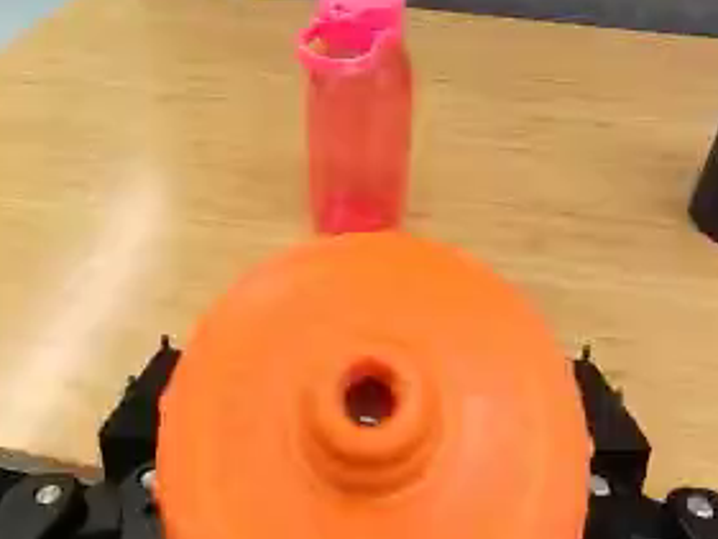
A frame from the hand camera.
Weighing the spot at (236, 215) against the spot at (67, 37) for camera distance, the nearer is the spot at (236, 215).
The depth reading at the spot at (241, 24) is 0.677 m.
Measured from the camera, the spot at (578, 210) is 0.459 m away.
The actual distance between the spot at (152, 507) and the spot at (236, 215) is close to 0.342 m.
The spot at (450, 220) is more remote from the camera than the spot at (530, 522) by 0.362 m.
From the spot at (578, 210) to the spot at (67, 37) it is 0.555 m.
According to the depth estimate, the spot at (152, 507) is 0.121 m from the camera.
